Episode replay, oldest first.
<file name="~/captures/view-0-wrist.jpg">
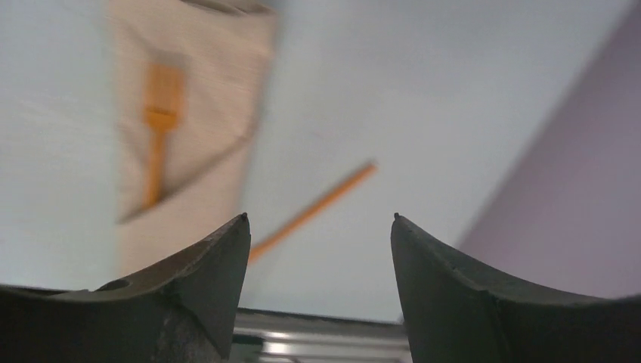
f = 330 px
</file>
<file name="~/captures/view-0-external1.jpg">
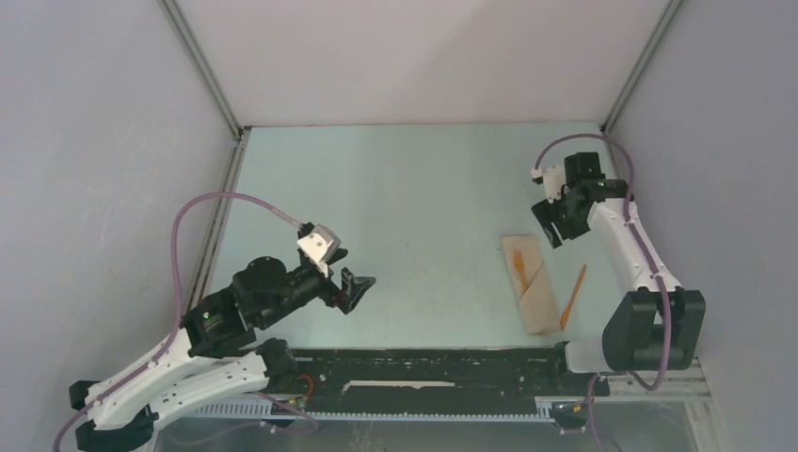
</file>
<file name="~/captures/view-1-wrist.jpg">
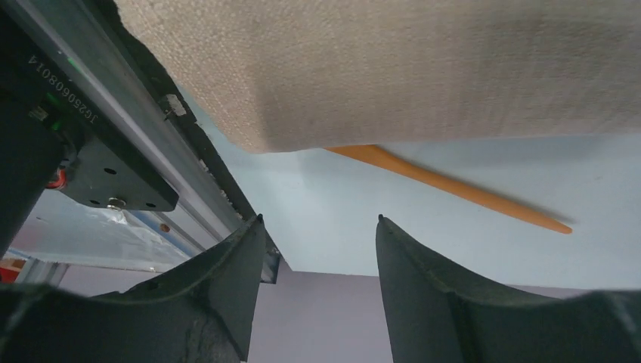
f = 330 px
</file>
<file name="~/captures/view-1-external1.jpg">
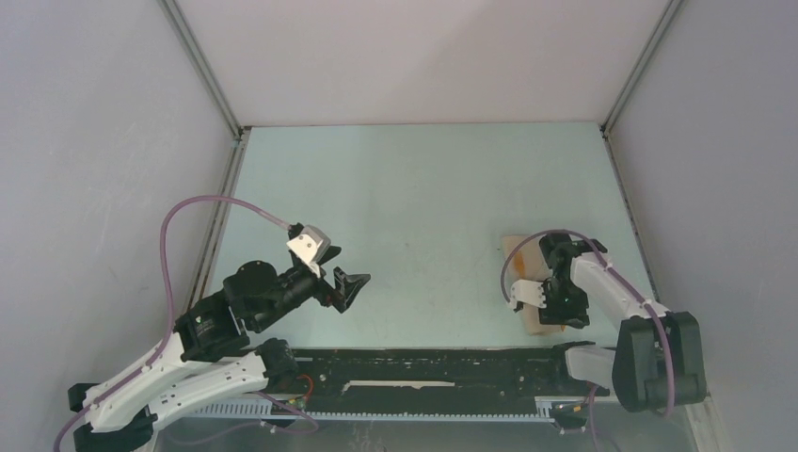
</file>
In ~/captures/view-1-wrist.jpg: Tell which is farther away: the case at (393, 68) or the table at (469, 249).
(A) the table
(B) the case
A
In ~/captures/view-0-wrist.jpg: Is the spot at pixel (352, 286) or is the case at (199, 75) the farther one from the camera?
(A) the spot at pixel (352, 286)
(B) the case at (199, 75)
A
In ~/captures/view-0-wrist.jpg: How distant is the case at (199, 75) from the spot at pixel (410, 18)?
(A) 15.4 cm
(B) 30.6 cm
A
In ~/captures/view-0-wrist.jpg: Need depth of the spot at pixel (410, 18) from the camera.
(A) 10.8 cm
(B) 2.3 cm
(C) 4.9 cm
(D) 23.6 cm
D
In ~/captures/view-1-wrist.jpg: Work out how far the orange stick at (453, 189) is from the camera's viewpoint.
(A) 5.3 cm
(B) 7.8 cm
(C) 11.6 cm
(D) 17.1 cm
D
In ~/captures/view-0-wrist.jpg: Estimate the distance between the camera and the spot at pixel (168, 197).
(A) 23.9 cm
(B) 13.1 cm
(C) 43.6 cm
A
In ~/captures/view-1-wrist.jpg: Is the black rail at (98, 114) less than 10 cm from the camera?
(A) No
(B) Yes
A
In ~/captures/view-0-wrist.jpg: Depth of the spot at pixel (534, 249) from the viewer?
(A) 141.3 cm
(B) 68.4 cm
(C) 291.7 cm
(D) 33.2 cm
D
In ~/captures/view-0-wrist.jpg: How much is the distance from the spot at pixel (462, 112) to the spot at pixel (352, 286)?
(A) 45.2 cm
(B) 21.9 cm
B
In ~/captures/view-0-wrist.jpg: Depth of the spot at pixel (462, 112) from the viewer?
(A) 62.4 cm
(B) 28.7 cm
B
